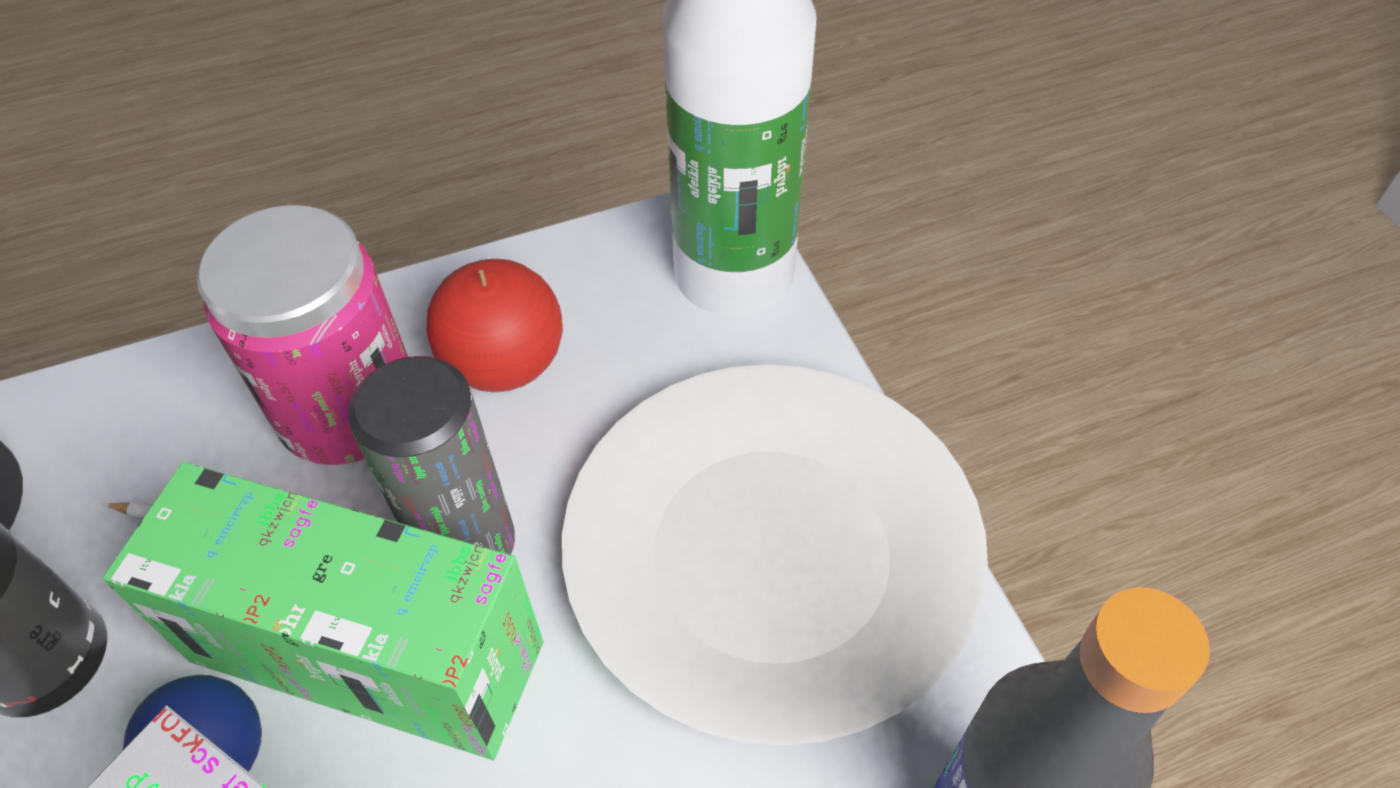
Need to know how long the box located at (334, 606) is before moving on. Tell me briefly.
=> It measures roughly 187 millimeters.
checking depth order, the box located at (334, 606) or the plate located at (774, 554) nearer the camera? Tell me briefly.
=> That would be the box.
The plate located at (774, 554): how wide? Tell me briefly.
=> About 213 millimeters.
